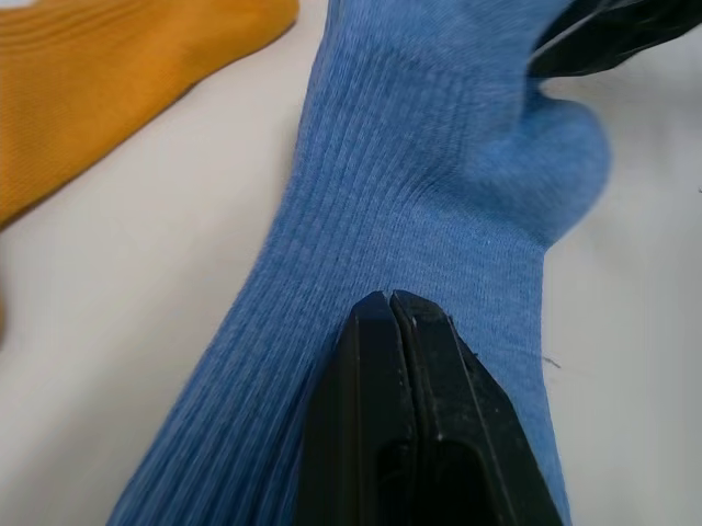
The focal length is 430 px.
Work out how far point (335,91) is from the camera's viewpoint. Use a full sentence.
The camera is separated from point (335,91) by 0.104 meters.
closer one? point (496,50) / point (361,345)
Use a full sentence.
Looking at point (496,50) and point (361,345), the camera sits closer to point (361,345).
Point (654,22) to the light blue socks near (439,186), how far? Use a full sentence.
The real-world distance between point (654,22) and the light blue socks near (439,186) is approximately 0.078 meters.
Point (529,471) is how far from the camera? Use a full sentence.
The camera sees point (529,471) at a depth of 0.056 meters.
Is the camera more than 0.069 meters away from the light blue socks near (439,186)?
Yep
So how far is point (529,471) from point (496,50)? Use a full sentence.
The actual distance between point (529,471) and point (496,50) is close to 0.090 meters.
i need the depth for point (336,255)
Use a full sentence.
The distance from the camera to point (336,255) is 0.103 meters.
